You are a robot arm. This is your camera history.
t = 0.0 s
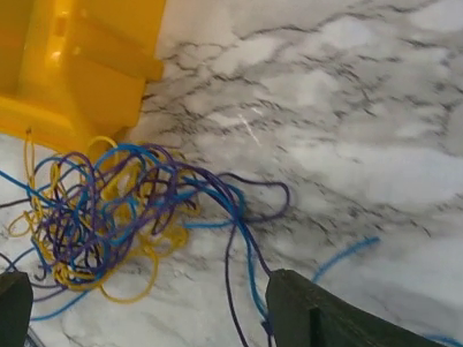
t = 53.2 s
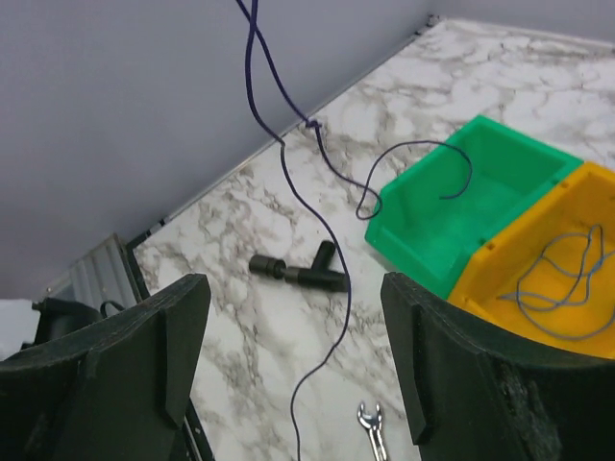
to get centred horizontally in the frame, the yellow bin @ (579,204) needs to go left.
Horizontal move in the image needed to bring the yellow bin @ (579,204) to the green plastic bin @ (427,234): left.
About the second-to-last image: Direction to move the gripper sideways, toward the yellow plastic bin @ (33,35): left.
